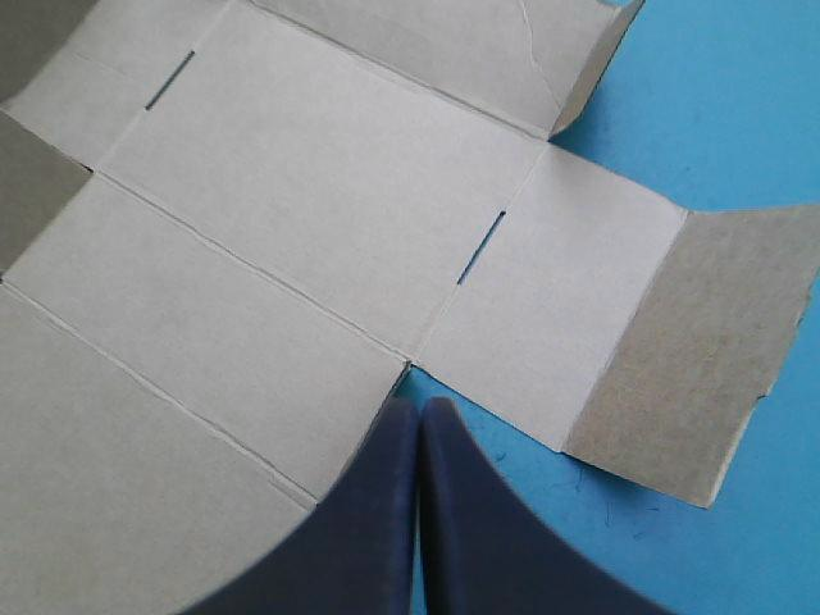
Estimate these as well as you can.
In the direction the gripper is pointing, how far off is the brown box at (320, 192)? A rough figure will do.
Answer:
340 mm
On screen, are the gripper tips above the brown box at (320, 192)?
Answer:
No
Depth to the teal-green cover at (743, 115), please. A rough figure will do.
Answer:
439 mm
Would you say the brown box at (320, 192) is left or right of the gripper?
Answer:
Left
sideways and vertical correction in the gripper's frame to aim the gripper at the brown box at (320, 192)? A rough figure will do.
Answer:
65 mm to the left, then 30 mm down
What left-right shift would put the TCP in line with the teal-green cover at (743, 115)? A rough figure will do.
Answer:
227 mm to the right
